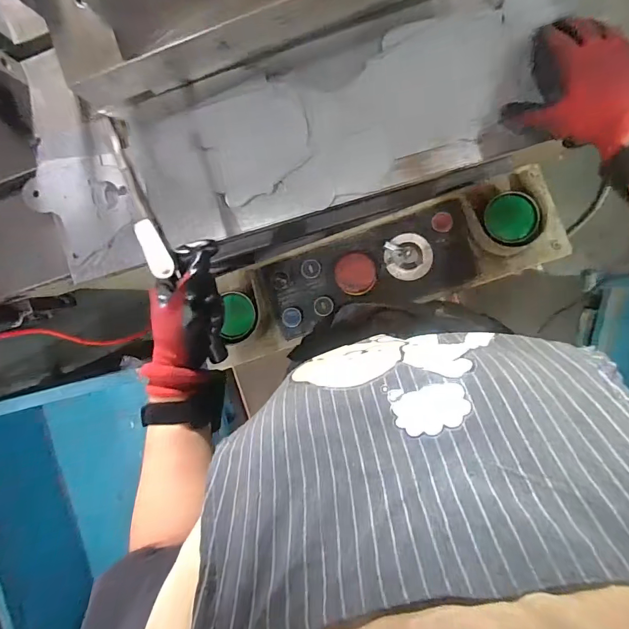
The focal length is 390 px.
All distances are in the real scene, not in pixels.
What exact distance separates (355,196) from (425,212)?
0.13 meters

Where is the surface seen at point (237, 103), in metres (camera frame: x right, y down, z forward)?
(-0.093, -0.257, 0.479)

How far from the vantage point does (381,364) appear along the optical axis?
278mm

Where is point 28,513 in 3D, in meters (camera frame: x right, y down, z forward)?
(-1.055, 0.735, 1.450)

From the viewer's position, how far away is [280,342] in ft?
1.97

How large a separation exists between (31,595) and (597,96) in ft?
6.99

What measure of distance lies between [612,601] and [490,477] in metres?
0.06

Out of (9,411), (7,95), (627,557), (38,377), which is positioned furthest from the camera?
(38,377)

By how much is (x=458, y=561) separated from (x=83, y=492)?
1805 mm

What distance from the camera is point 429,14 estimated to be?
45.8cm

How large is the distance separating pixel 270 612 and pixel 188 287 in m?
0.29

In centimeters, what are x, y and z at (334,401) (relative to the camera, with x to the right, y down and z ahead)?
(1.3, 5.8, 26.2)

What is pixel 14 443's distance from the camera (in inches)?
53.82

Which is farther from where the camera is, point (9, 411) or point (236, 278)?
point (9, 411)

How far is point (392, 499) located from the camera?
0.21 m

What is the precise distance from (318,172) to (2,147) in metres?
0.47

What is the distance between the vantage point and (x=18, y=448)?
1.39 meters

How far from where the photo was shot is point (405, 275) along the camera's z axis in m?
0.58

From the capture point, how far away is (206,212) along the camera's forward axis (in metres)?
0.53

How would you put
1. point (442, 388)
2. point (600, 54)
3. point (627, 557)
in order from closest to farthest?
1. point (627, 557)
2. point (442, 388)
3. point (600, 54)

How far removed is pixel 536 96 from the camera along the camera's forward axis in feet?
1.51

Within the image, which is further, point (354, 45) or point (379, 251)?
point (379, 251)

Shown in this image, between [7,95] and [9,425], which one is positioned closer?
[7,95]
